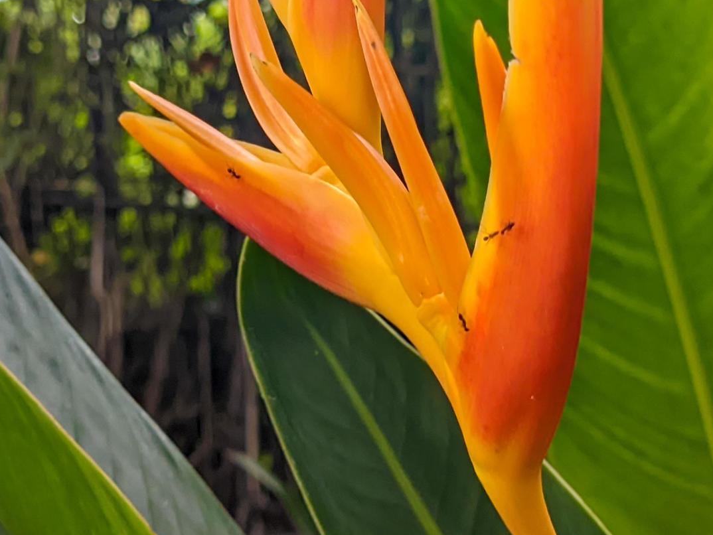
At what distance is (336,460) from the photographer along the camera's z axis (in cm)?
30

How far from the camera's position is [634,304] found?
295mm

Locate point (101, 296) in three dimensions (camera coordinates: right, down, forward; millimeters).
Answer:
(-187, 21, 624)

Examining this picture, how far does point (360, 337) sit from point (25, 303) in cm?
11

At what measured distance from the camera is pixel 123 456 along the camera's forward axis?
260 millimetres

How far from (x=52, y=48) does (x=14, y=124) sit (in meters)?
0.06

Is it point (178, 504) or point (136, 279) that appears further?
point (136, 279)

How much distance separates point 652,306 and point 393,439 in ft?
0.30

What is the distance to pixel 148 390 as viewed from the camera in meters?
0.63

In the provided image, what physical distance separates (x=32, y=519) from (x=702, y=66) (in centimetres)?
22

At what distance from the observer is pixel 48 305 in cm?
26

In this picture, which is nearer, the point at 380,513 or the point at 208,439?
the point at 380,513

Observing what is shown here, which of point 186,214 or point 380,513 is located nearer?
point 380,513

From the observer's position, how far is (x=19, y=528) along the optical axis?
0.21m

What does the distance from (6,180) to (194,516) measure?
411mm

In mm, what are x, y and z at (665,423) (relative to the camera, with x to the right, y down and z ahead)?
(92, 46, 297)

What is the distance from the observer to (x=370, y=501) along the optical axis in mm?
304

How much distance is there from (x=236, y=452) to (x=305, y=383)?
1.15ft

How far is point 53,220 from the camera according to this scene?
0.63 metres

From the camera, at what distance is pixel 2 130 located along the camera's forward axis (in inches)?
24.1

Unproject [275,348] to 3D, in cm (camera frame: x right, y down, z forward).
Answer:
(-3, 3, 31)
